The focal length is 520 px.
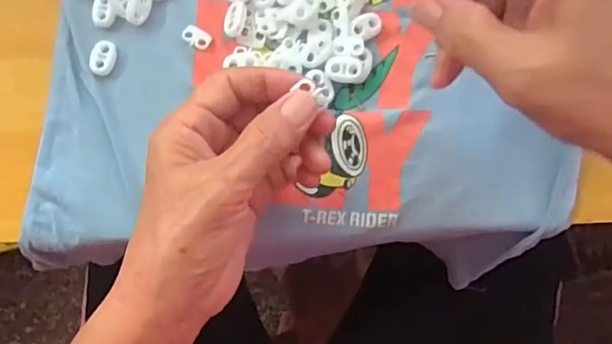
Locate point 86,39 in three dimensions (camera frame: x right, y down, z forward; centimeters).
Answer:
(-14.0, -8.5, 31.8)

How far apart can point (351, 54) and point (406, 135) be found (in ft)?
0.196

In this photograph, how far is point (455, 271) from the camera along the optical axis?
0.416 m

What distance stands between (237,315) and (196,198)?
30.4 centimetres

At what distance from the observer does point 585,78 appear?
23.0 cm

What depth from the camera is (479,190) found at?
33.8 cm

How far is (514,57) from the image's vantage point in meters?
0.239

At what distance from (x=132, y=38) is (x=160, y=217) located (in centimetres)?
15.2

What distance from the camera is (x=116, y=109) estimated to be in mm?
316

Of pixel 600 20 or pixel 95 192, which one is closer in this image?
pixel 600 20

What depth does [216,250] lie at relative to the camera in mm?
230

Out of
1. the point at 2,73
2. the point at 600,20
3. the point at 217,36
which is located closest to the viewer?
the point at 600,20

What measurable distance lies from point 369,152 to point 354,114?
25 millimetres

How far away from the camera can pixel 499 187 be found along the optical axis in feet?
1.107

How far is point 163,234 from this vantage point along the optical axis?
224 mm

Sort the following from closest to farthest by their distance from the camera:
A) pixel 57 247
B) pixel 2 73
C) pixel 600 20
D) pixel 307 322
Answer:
pixel 600 20, pixel 57 247, pixel 2 73, pixel 307 322

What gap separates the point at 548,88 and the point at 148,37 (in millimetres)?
226

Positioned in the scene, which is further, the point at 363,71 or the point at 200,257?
the point at 363,71

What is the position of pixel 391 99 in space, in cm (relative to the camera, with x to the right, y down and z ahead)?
(5.0, -4.4, 33.7)

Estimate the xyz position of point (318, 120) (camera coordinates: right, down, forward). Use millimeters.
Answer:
(4, -25, 261)

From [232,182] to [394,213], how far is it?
0.423 ft

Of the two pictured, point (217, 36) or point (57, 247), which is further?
point (217, 36)

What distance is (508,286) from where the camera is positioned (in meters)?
0.461
